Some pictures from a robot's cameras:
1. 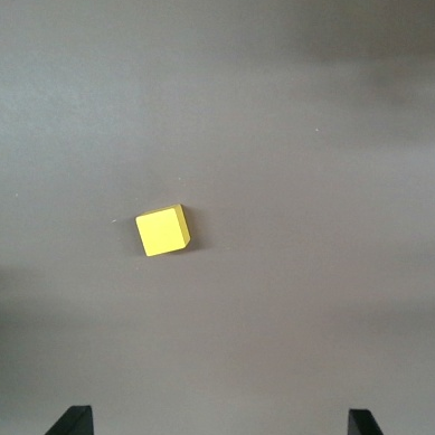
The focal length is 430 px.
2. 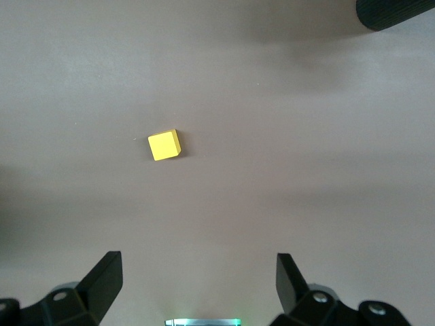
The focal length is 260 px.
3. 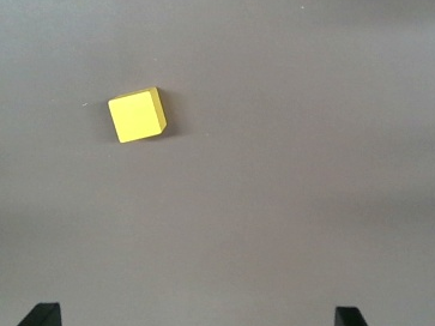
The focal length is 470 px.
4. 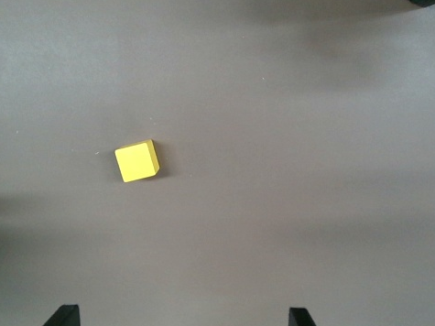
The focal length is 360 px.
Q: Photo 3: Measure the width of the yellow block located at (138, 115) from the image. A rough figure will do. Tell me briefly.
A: roughly 0.06 metres
